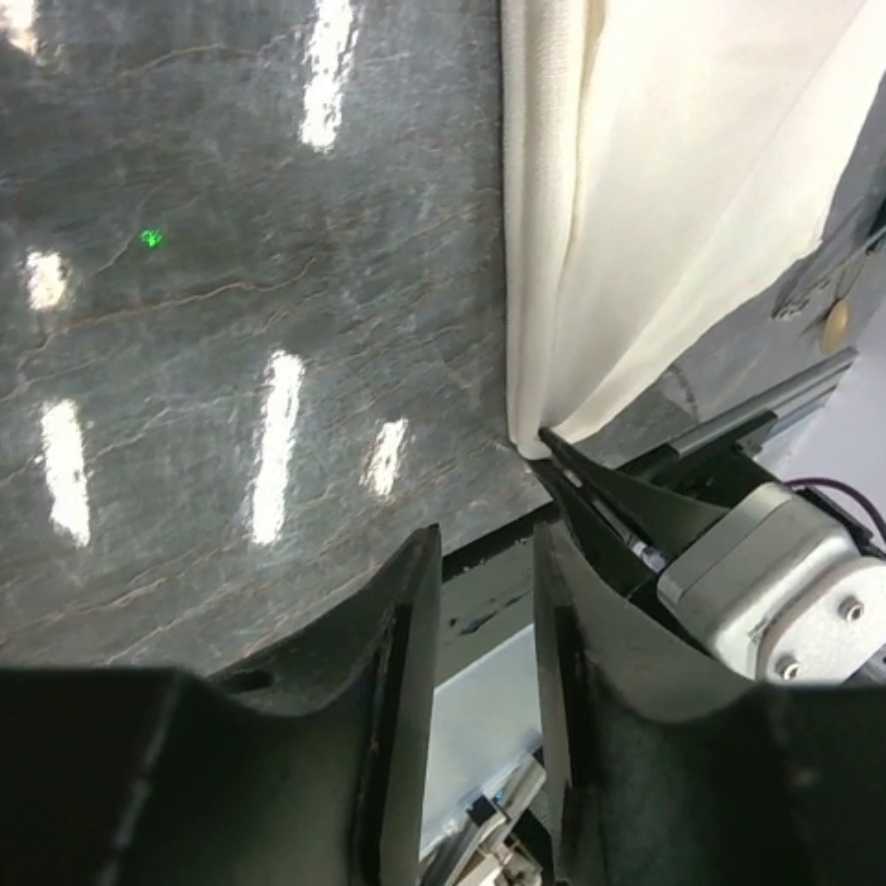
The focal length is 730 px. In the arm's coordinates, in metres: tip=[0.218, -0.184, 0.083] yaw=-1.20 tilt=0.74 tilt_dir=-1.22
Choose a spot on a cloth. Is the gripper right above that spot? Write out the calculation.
Cloth: at (680, 137)
Where the gripper would land: (278, 343)
Error right in the picture ~ 0.160 m
Error up in the picture ~ -0.001 m
Picture right, in the arm's axes = (cos(yaw), sin(yaw)) = (cos(-1.20), sin(-1.20)) = (0.362, -0.932)
Picture up, in the arm's axes = (-sin(yaw), cos(yaw)) = (0.932, 0.362)
Move = error right * picture right + error up * picture up = 0.160 * (0.362, -0.932) + (-0.001) * (0.932, 0.362) = (0.057, -0.149) m
Target = tip + move = (0.218, -0.184) + (0.057, -0.149) = (0.275, -0.333) m
Distance to move = sqrt(0.057**2 + (-0.149)**2) = 0.160 m
Lined up (within 0.02 m)? 0.160 >= 0.02, so no
